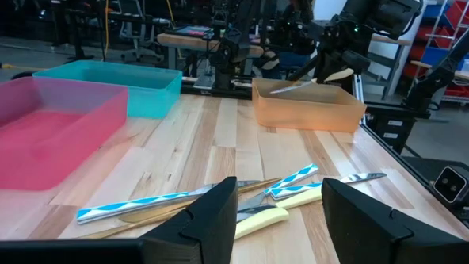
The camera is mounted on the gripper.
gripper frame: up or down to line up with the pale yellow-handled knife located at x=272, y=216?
down

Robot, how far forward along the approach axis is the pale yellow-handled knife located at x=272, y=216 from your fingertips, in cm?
around 15.3 centimeters

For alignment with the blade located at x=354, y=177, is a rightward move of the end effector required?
yes

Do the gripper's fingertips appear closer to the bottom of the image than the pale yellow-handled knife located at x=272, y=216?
no

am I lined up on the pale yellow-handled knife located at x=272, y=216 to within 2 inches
no

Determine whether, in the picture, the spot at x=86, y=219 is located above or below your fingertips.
below

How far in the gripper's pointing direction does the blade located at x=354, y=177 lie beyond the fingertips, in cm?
around 27.7 centimeters

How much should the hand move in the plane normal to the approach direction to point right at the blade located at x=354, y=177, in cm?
14.9 centimeters right and 13.9 centimeters down

